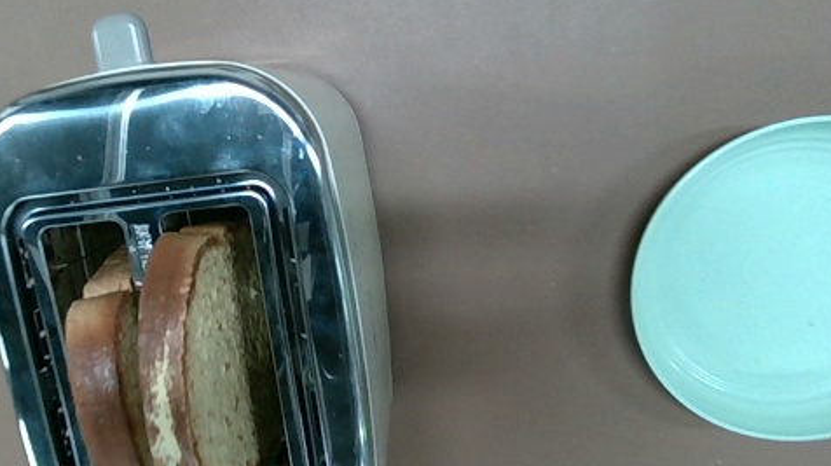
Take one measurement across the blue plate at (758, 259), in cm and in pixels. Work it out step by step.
Real span ≈ 19.0 cm
Opposite edges: (755, 131), (755, 435)
Apparent span = 435 − 131 = 304 px
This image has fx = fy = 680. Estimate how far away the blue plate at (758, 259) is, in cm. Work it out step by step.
Distance from the camera = focal length × real span / apparent span = 680 × 19.0 / 304 = 42.5 cm
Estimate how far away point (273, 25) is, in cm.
42.1
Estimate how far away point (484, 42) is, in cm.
40.9
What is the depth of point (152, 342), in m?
0.23
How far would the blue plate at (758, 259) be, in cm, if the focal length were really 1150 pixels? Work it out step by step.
Distance from the camera = focal length × real span / apparent span = 1150 × 19.0 / 304 = 71.9 cm
